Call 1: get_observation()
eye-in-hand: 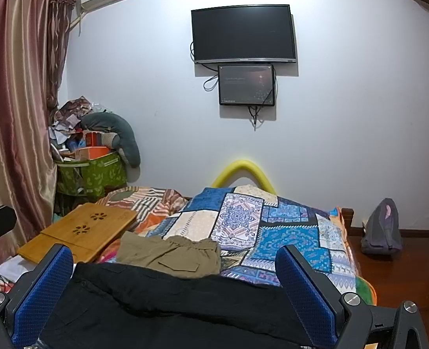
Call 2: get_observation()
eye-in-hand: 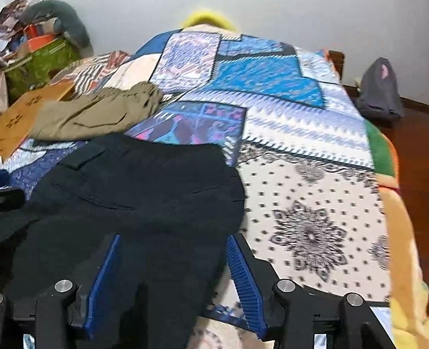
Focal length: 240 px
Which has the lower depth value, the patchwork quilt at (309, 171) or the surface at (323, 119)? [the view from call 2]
patchwork quilt at (309, 171)
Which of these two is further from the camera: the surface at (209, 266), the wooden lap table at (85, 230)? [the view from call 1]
wooden lap table at (85, 230)
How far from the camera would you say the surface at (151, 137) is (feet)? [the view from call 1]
6.2
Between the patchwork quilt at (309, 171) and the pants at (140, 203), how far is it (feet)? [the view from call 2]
0.8
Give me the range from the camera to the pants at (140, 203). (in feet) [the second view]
0.7
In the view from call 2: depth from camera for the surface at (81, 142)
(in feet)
1.4
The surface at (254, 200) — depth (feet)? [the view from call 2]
0.9
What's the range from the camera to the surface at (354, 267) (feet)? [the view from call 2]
0.8
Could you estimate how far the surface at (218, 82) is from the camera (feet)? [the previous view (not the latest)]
5.3
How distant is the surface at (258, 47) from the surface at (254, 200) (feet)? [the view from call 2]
1.8
